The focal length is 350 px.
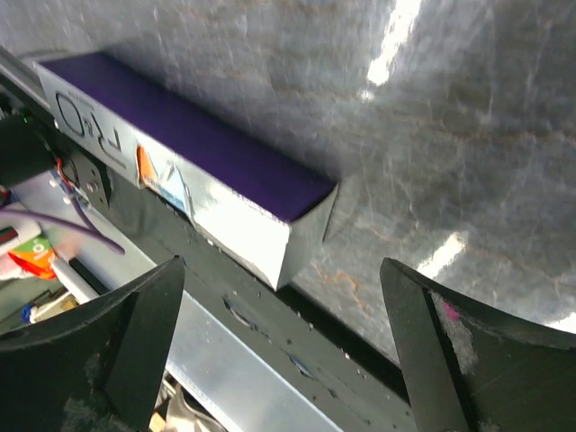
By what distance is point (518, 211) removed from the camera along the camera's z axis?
0.398 feet

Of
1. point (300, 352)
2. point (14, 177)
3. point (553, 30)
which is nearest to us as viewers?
point (553, 30)

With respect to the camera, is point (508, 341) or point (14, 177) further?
point (14, 177)

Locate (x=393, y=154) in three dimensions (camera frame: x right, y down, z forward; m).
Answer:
(0.042, -0.025, 0.139)

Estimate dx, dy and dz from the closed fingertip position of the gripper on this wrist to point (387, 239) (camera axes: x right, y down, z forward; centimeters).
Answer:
(5.0, -1.0, 1.7)

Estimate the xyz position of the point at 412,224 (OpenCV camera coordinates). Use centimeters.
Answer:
(5.5, 0.3, 15.2)

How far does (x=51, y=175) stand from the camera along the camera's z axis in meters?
0.452

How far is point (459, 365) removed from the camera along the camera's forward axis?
3.30 inches

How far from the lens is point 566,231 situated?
115 millimetres

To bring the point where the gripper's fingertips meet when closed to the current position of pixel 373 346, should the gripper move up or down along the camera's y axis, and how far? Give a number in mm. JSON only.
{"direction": "down", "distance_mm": 62}

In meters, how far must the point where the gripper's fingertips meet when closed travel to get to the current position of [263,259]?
0.015

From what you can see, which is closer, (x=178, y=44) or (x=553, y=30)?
(x=553, y=30)

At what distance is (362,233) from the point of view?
0.569 ft

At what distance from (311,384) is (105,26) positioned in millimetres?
309

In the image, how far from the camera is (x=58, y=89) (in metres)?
0.198

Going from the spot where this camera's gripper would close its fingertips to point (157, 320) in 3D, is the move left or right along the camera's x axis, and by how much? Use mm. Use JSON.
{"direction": "left", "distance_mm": 41}

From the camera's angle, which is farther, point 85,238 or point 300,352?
point 85,238

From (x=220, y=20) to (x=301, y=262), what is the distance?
4.64 inches

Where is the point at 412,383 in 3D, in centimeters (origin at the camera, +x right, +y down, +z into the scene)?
(4.1, 5.5, 11.4)

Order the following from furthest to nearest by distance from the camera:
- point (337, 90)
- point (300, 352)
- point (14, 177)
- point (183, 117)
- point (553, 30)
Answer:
point (14, 177) > point (300, 352) > point (183, 117) > point (337, 90) > point (553, 30)

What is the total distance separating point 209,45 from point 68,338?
0.470ft

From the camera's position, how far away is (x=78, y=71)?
200mm

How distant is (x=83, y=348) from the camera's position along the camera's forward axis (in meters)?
0.074

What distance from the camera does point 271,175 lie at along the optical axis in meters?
0.161

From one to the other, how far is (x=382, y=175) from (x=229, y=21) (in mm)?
94

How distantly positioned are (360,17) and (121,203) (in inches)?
12.00

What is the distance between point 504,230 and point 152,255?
1.090 ft
